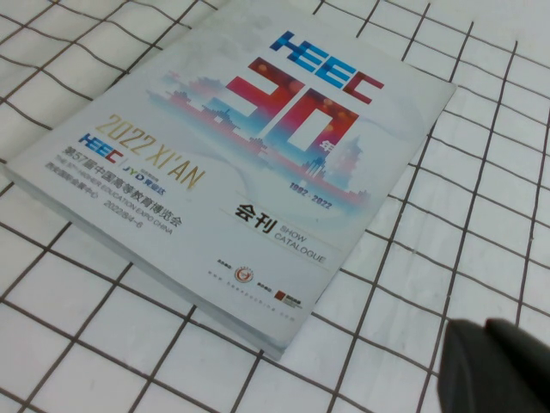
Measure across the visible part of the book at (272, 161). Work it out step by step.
Physical size ≈ 21.6 cm
Endpoints: (136, 70), (367, 224)
Size in the image = √((367 − 136)² + (224 − 70)²) = 278 px
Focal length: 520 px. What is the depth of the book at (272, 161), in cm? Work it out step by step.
Depth = focal length × physical size ÷ size in the image = 520 × 21.6 ÷ 278 = 40.4 cm
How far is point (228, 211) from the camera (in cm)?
35.4
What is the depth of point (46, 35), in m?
0.43
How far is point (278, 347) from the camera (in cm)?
30.5
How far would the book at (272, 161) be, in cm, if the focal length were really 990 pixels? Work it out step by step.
Depth = focal length × physical size ÷ size in the image = 990 × 21.6 ÷ 278 = 76.9 cm
